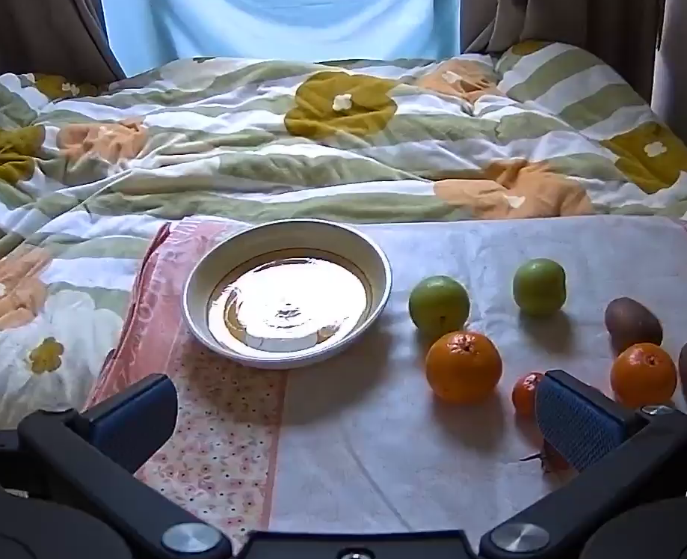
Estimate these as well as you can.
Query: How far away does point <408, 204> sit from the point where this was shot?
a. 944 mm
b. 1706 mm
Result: a
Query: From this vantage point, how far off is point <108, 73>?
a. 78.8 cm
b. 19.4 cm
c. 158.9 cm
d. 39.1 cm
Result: c
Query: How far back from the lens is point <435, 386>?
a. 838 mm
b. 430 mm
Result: b
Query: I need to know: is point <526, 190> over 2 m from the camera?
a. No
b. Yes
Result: a
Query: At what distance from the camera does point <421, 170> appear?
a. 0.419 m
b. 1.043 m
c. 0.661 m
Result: b
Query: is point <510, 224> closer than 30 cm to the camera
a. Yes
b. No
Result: b
